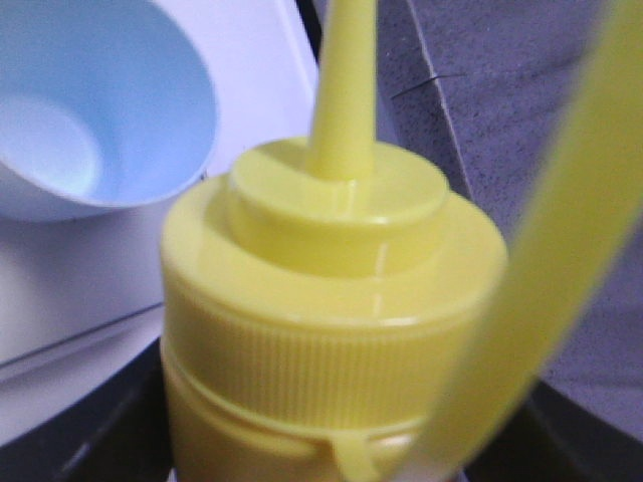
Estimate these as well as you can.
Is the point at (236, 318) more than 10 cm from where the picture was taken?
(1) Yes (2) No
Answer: (2)
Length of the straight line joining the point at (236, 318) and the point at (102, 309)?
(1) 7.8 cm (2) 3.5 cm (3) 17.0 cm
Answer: (3)
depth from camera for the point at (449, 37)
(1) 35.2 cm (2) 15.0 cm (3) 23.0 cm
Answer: (1)
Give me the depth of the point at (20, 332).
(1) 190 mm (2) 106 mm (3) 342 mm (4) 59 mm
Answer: (1)
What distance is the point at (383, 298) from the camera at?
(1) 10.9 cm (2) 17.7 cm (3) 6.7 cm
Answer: (3)
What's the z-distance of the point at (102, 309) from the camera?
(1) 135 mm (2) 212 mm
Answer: (2)
